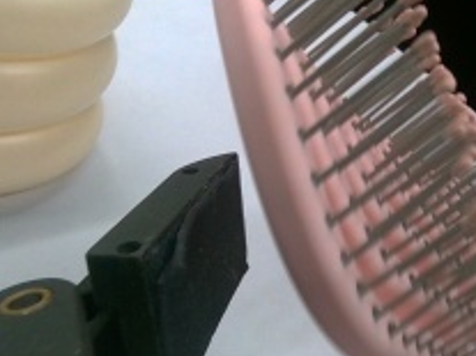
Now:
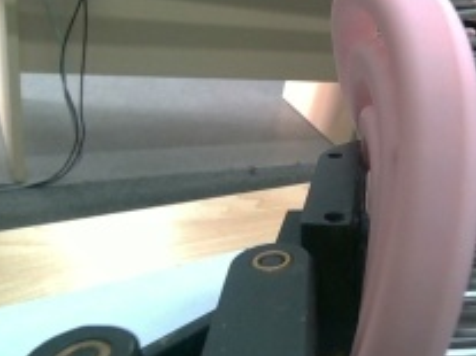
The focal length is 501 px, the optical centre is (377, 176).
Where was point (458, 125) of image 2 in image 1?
moved
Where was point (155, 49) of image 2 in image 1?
out of view
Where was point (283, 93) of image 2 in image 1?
out of view
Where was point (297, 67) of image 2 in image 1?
out of view
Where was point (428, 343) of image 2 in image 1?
moved
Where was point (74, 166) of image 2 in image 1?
out of view
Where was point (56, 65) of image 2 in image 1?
out of view
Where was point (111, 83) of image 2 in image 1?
out of view
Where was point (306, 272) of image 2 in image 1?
on the gripper
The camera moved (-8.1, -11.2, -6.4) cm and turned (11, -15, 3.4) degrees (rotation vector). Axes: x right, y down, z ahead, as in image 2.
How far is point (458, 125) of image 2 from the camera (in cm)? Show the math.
In image 1: it moved, so can't triangulate
Depth by eye ≈ 5.5 cm
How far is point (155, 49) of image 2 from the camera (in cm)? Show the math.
In image 1: out of view, so can't triangulate
Depth by eye ≈ 146.4 cm
